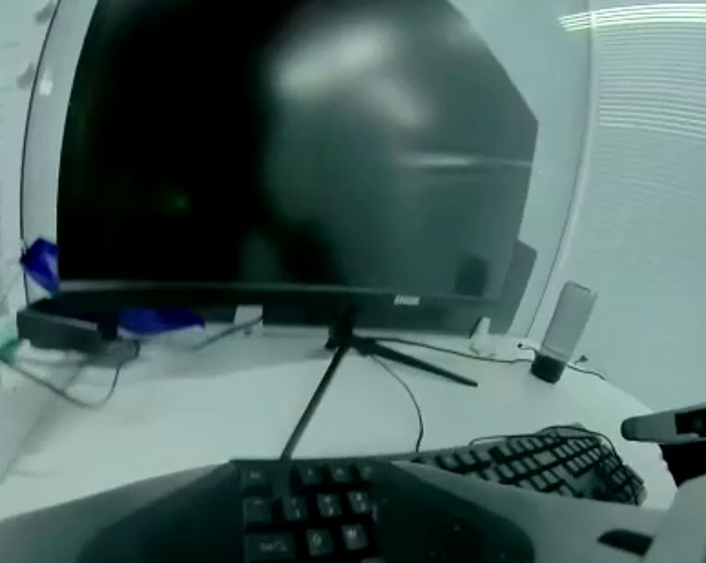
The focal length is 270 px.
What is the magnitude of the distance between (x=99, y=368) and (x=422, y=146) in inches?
16.06

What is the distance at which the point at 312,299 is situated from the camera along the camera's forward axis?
0.747 feet

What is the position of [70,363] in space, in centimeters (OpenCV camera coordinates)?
(-30.5, 7.7, 19.7)

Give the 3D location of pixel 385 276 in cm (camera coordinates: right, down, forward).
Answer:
(3.3, -0.6, 28.0)

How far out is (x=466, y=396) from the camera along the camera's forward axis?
0.356 metres

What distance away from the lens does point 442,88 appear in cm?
27.2

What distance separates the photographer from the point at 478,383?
40.7cm

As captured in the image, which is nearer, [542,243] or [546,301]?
[542,243]

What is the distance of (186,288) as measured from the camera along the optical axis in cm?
15.9

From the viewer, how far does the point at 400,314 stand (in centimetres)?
51.3

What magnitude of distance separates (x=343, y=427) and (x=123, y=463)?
0.193m

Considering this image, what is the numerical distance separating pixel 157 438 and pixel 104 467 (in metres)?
0.048

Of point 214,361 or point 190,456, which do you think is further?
point 214,361

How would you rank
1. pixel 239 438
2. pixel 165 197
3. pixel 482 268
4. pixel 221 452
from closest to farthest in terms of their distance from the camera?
pixel 165 197 → pixel 221 452 → pixel 239 438 → pixel 482 268

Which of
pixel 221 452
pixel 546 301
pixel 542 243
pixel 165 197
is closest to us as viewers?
pixel 165 197

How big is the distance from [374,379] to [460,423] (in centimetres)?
11.7

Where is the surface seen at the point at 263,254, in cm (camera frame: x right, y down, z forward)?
(-6.3, -2.1, 19.1)

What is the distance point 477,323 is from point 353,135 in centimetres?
55.8

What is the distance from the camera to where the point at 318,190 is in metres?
0.208

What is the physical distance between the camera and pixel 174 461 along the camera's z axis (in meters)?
0.148

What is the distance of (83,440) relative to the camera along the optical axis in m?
0.128

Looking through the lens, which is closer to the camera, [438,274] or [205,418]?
[205,418]

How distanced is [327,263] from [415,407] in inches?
7.89
